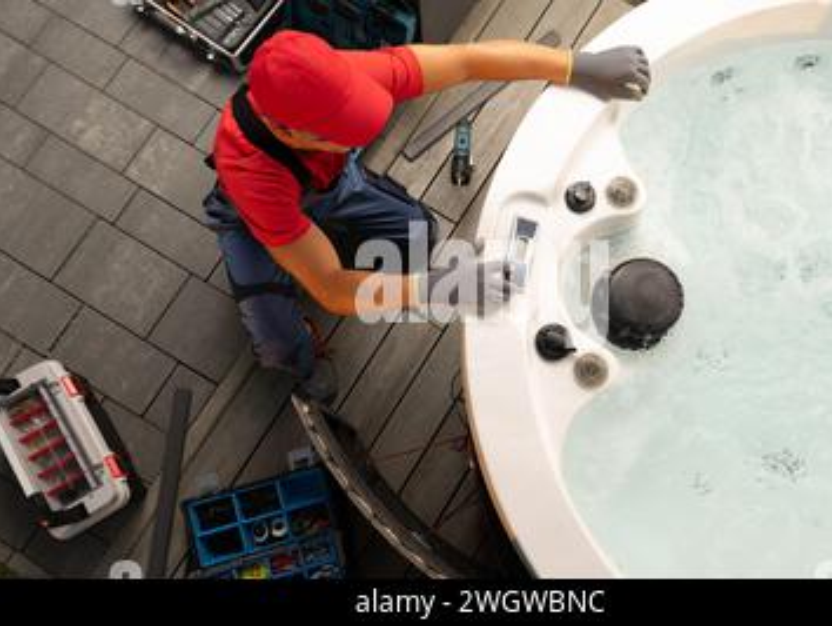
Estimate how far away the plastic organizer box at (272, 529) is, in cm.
231.8
